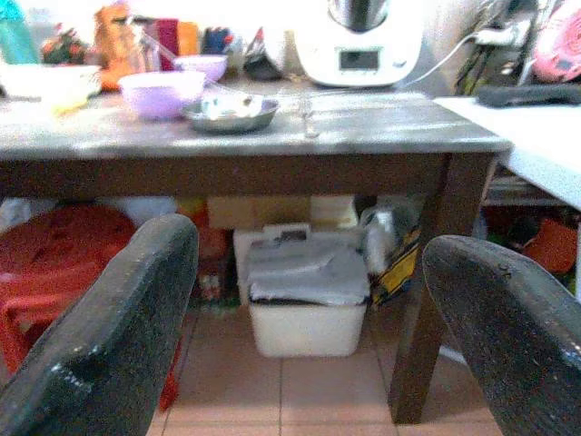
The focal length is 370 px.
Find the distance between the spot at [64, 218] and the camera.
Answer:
86.5 cm
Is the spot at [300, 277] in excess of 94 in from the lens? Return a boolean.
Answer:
false
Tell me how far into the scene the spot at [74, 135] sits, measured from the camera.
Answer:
55.3 cm
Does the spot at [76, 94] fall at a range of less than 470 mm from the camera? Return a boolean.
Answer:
false
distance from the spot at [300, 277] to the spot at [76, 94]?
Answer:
64.6 cm
